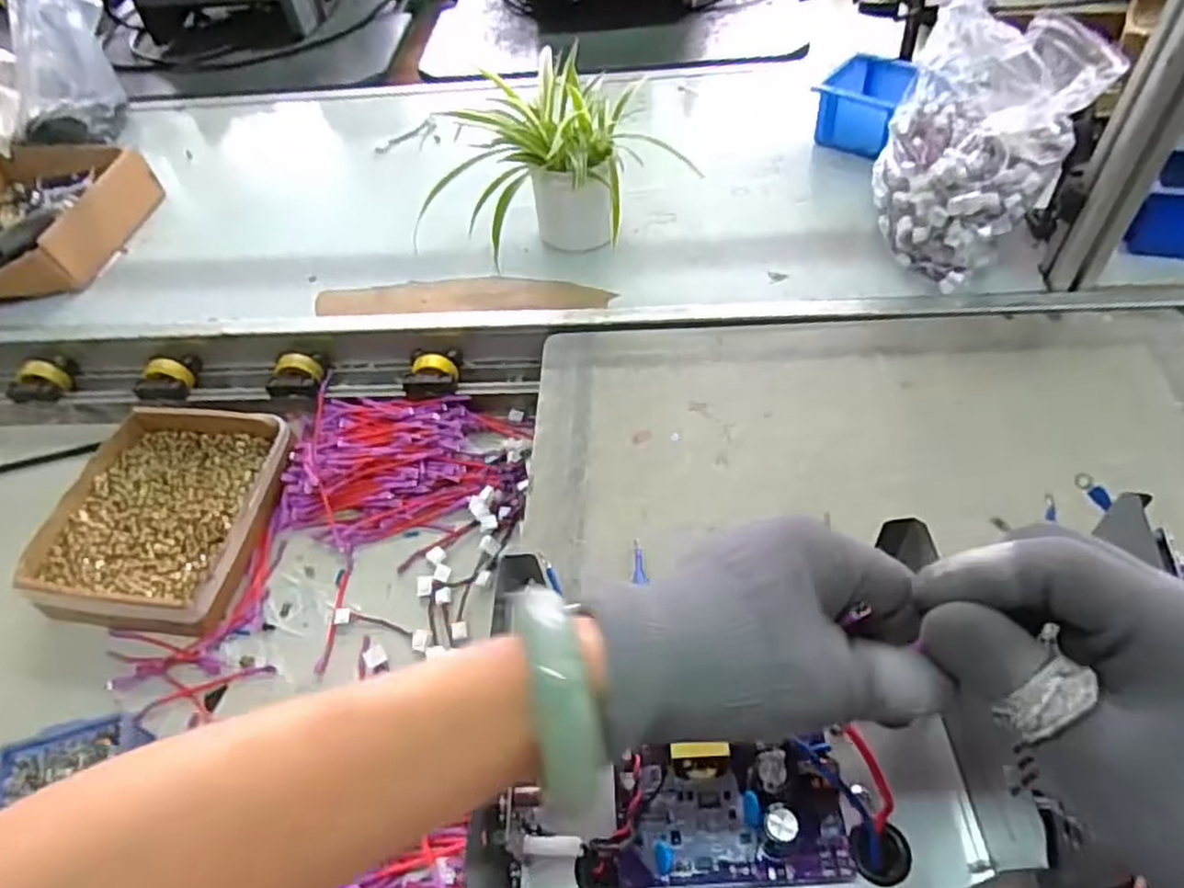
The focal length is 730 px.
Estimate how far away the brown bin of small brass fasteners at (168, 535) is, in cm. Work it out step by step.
Endpoints: (15, 588), (289, 427)
True size ≈ 31.1 cm
Size in the image = √((289 − 15)² + (588 − 427)²) = 318 px
Distance = focal length × true size / size in the image = 730 × 31.1 / 318 = 71.4 cm
